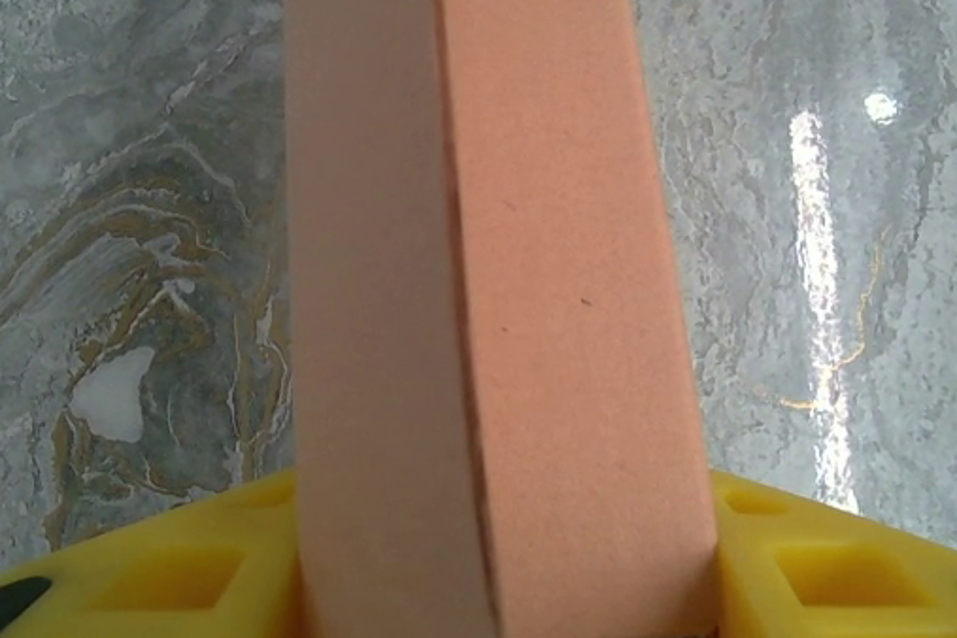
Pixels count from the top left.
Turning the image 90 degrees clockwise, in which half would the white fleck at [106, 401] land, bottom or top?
top
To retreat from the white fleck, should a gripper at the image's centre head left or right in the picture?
right
